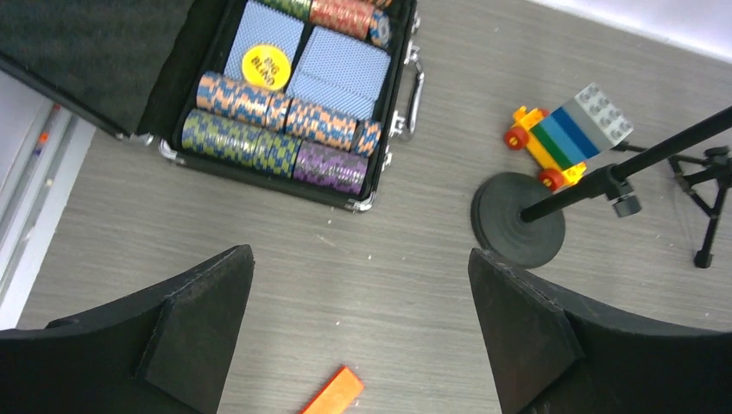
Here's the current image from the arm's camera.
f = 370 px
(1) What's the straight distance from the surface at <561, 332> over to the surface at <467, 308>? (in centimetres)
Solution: Somewhere around 33.2cm.
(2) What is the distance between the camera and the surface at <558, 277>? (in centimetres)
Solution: Close to 42.6cm.
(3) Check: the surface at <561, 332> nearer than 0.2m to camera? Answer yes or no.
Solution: Yes
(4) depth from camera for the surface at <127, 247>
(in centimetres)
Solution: Estimated at 34.1cm.
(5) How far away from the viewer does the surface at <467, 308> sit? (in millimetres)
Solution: Its depth is about 394mm.
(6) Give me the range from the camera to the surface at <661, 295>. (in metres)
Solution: Somewhere near 0.450m.
